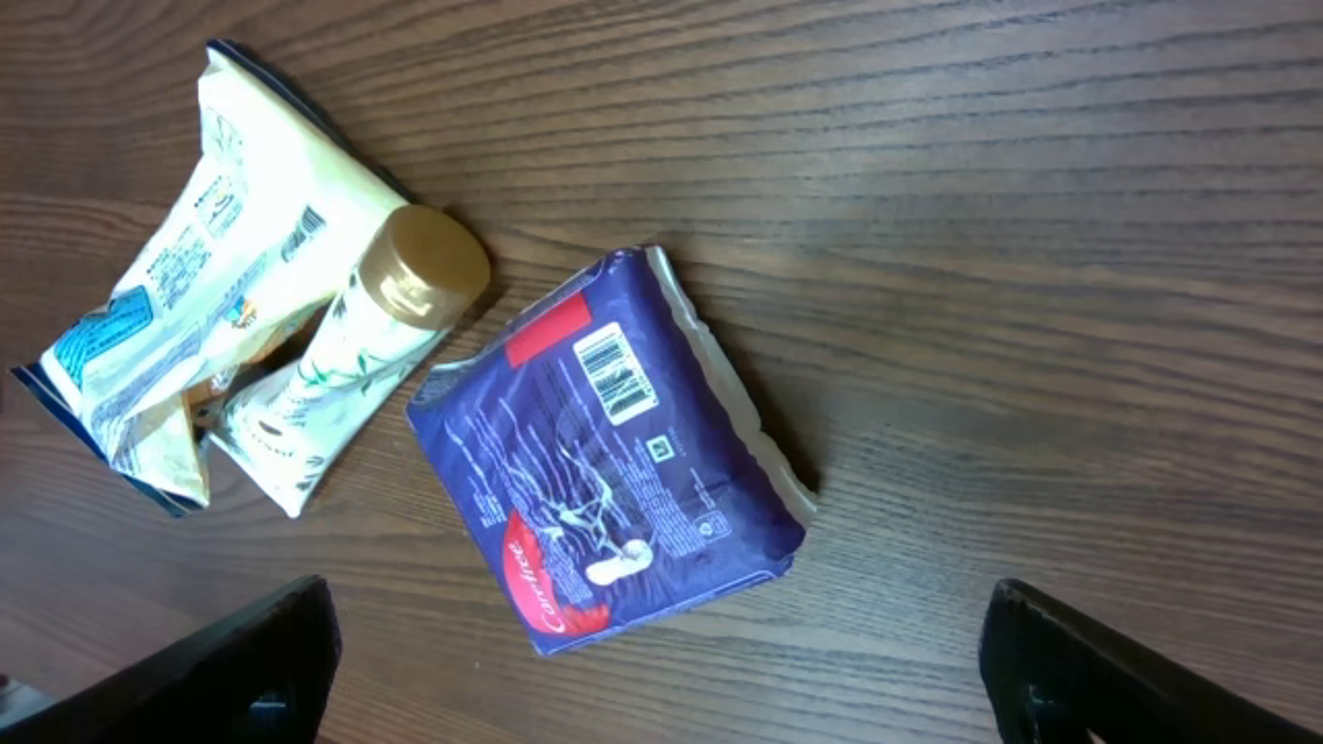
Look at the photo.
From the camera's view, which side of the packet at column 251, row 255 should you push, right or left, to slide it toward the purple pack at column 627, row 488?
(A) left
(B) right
A
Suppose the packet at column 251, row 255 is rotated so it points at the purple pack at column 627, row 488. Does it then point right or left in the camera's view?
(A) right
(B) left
A
